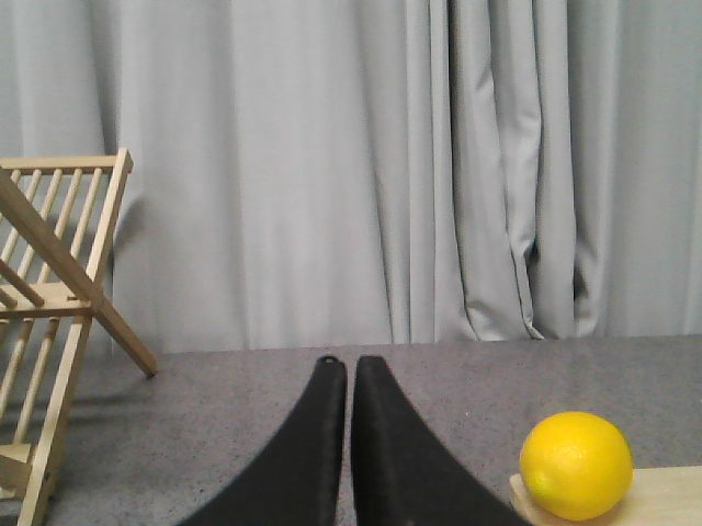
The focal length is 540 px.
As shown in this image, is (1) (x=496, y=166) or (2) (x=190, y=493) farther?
(1) (x=496, y=166)

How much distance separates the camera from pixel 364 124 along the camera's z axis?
2.298 ft

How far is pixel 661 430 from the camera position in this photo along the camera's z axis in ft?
1.70

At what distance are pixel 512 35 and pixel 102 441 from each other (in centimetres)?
64.2

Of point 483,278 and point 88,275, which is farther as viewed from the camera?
point 483,278

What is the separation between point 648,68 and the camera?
0.71 m

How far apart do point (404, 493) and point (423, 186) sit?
0.64m

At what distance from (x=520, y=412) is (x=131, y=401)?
0.42 metres

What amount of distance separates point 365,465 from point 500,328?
70.1 cm

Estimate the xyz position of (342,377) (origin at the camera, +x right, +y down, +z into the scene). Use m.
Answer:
(-0.002, 0.025, 0.101)

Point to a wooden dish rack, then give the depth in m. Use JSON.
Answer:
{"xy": [49, 306], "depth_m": 0.477}

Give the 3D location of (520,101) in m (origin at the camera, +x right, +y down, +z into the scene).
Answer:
(0.212, -0.175, 0.683)

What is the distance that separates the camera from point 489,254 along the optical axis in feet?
2.34

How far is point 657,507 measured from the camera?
38.3 centimetres

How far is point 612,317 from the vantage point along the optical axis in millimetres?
773

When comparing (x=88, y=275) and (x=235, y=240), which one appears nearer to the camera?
(x=88, y=275)

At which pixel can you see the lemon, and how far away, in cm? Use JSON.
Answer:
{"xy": [576, 465], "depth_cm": 34.9}

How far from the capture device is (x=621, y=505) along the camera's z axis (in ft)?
1.26

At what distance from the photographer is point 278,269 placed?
738mm
